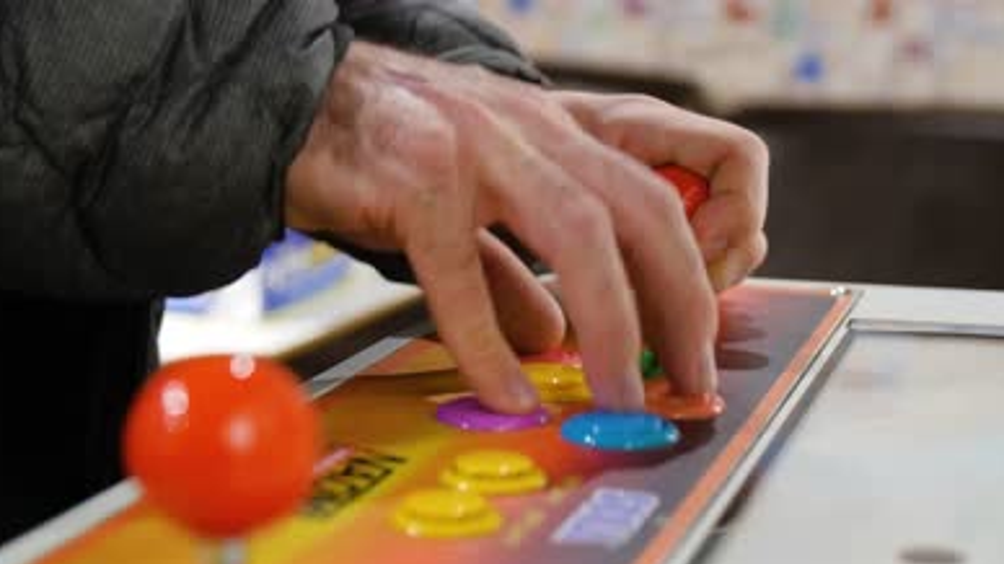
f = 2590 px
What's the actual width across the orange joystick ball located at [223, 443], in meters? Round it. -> Approx. 0.04 meters
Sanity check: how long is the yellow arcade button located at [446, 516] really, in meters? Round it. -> Approx. 0.03 meters
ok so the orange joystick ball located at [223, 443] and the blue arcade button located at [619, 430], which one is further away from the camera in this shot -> The blue arcade button
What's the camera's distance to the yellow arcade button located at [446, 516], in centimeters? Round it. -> Approx. 64 centimeters
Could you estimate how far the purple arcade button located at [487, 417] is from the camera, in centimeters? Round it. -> Approx. 73 centimeters
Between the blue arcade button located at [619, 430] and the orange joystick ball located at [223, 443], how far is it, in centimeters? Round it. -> Approx. 23 centimeters
